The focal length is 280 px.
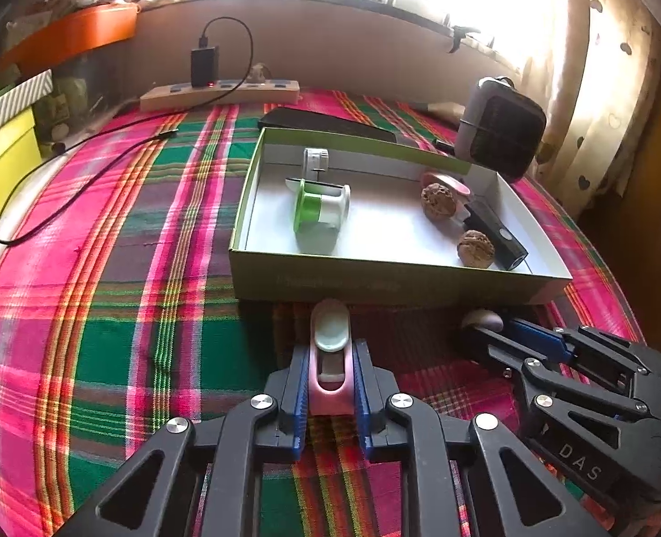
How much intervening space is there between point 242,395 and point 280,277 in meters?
0.06

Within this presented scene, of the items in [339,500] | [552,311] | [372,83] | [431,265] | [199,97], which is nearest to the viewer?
[339,500]

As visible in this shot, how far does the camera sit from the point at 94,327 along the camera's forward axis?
0.366 feet

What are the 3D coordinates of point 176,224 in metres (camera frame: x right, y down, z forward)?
(-0.107, -0.032, 0.171)

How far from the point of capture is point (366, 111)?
0.41 meters

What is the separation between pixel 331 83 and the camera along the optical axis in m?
0.48

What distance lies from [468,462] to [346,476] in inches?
2.30

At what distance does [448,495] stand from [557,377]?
3.21 inches

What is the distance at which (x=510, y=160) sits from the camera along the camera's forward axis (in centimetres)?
30.0

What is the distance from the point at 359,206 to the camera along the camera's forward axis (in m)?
0.21

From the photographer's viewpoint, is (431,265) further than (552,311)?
No

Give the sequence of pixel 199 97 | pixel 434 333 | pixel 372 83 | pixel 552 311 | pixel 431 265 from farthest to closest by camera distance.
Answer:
1. pixel 372 83
2. pixel 199 97
3. pixel 552 311
4. pixel 434 333
5. pixel 431 265

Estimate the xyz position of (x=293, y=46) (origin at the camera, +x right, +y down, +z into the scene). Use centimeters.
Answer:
(-7.2, -43.7, 41.6)

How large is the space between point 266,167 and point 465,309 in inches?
7.60

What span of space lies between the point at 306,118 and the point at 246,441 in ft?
1.09

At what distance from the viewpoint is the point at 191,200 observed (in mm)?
191

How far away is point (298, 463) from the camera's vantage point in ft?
0.32

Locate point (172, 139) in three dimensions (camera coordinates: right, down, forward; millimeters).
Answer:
(-176, -146, 252)

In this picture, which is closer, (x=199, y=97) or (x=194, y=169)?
(x=194, y=169)

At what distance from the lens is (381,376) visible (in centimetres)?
9.4

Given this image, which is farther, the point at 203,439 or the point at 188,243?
the point at 188,243

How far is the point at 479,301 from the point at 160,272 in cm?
20.0

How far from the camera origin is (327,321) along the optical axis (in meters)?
0.12
